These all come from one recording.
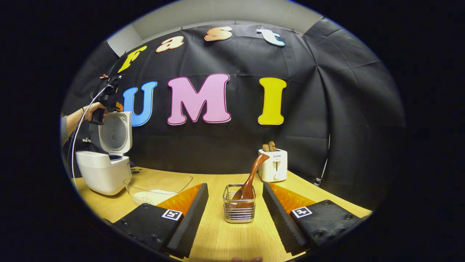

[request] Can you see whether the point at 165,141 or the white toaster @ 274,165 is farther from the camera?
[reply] It's the point at 165,141.
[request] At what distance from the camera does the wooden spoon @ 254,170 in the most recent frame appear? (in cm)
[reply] It's about 28.3 cm away.
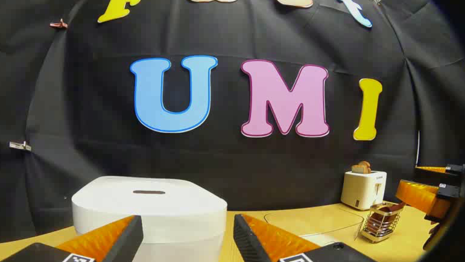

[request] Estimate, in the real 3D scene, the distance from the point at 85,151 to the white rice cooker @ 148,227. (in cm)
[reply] About 70.6 cm, straight-line.
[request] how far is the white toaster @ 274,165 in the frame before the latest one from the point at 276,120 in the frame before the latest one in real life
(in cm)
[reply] Roughly 29.8 cm.
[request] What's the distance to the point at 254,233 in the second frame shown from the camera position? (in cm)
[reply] The point at 254,233 in the second frame shown sits about 11.4 cm away.
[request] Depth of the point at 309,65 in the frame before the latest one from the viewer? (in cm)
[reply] It's roughly 54.7 cm from the lens.
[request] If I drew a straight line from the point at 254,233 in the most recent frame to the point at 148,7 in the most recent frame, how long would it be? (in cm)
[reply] The distance is about 99.2 cm.
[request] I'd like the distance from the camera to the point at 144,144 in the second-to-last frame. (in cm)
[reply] It's 60.2 cm away.
